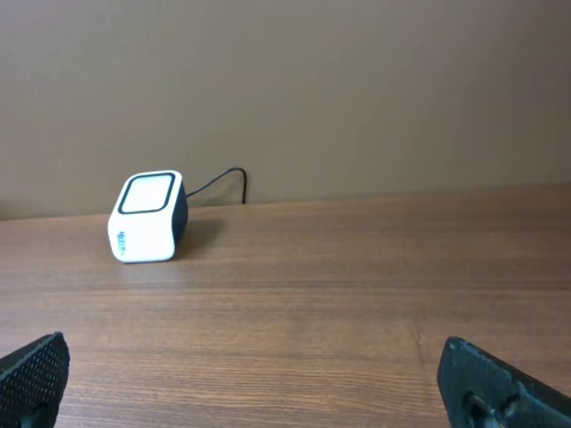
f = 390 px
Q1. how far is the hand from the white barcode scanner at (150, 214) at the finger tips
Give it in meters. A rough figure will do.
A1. 0.43 m

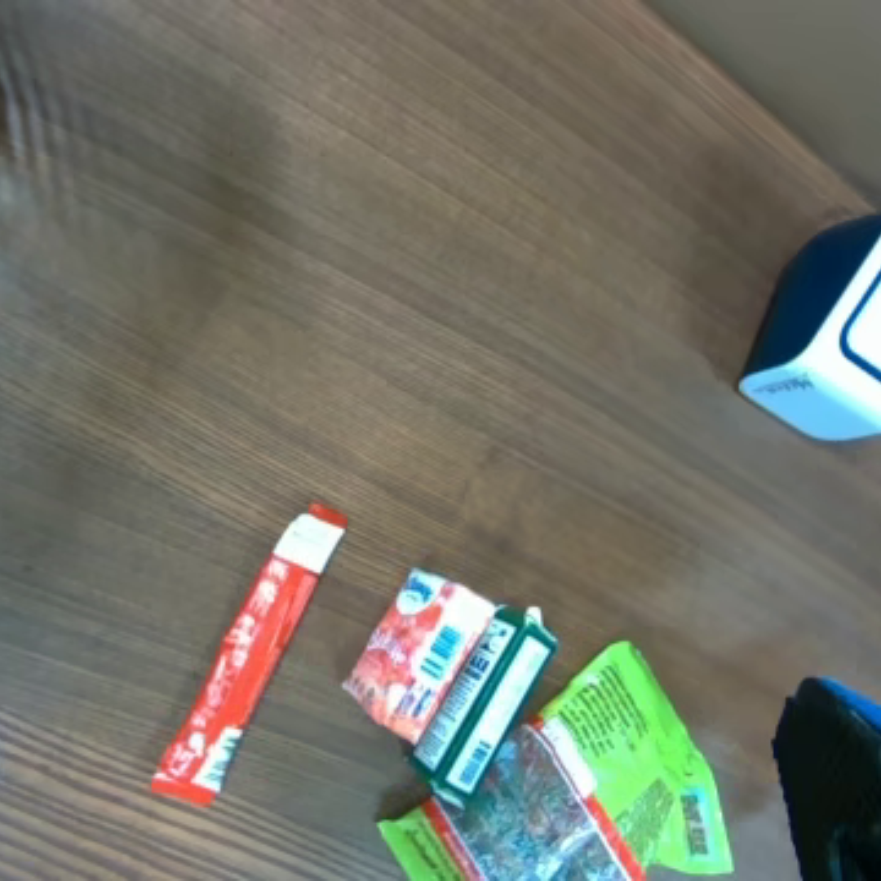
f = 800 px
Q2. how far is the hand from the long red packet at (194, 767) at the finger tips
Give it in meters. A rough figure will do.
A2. 0.32 m

